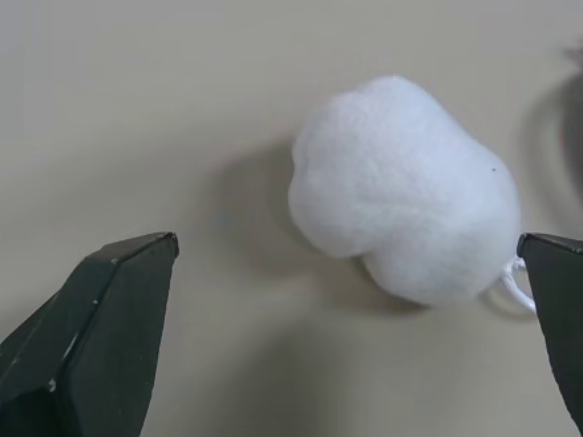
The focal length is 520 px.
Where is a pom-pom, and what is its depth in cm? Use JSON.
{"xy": [404, 187], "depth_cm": 11.8}
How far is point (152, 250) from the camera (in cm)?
8.9
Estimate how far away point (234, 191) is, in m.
0.145
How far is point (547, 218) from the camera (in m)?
0.168
